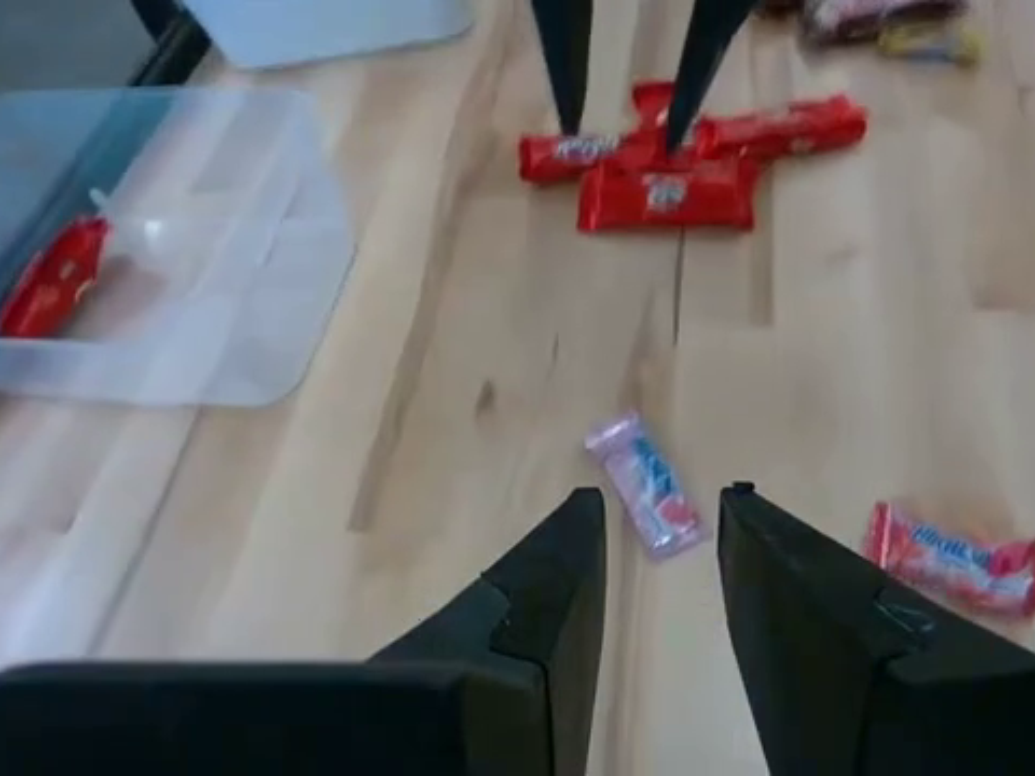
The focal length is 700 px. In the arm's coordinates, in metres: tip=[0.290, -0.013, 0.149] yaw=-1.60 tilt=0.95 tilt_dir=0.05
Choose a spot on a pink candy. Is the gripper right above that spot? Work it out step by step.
Pink candy: at (643, 486)
Going straight down, the gripper lands at: (678, 706)
Offset right in the picture ≈ -0.009 m
Offset up in the picture ≈ 0.081 m
Picture right, in the arm's axes = (cos(yaw), sin(yaw)) = (cos(-1.60), sin(-1.60)) = (-0.029, -1.000)
Picture up, in the arm's axes = (-sin(yaw), cos(yaw)) = (1.000, -0.029)
Move = offset right * picture right + offset up * picture up = -0.009 * (-0.029, -1.000) + 0.081 * (1.000, -0.029) = (0.081, 0.007) m
New position = tip + move = (0.290, -0.013) + (0.081, 0.007) = (0.371, -0.006) m
Distance to move = sqrt(0.081^2 + 0.007^2) = 0.081 m
Lined up (within 0.02 m)? 0.081 >= 0.02, so no
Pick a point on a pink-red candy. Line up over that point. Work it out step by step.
Pink-red candy: at (960, 565)
Going straight down, the gripper lands at: (678, 706)
Offset right in the picture ≈ 0.100 m
Offset up in the picture ≈ 0.041 m
Picture right, in the arm's axes = (cos(yaw), sin(yaw)) = (cos(-1.60), sin(-1.60)) = (-0.029, -1.000)
Picture up, in the arm's axes = (-sin(yaw), cos(yaw)) = (1.000, -0.029)
Move = offset right * picture right + offset up * picture up = 0.100 * (-0.029, -1.000) + 0.041 * (1.000, -0.029) = (0.038, -0.101) m
New position = tip + move = (0.290, -0.013) + (0.038, -0.101) = (0.328, -0.114) m
Distance to move = sqrt(0.038^2 + (-0.101)^2) = 0.108 m
Already lined up (within 0.02 m)? 0.108 >= 0.02, so no
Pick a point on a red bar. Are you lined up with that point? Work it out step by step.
Red bar: at (54, 276)
Going straight down, the gripper lands at: (678, 706)
Offset right in the picture ≈ -0.315 m
Offset up in the picture ≈ 0.210 m
Picture right, in the arm's axes = (cos(yaw), sin(yaw)) = (cos(-1.60), sin(-1.60)) = (-0.029, -1.000)
Picture up, in the arm's axes = (-sin(yaw), cos(yaw)) = (1.000, -0.029)
Move = offset right * picture right + offset up * picture up = -0.315 * (-0.029, -1.000) + 0.210 * (1.000, -0.029) = (0.219, 0.309) m
New position = tip + move = (0.290, -0.013) + (0.219, 0.309) = (0.509, 0.296) m
Distance to move = sqrt(0.219^2 + 0.309^2) = 0.379 m
Lined up (within 0.02 m)? 0.379 >= 0.02, so no
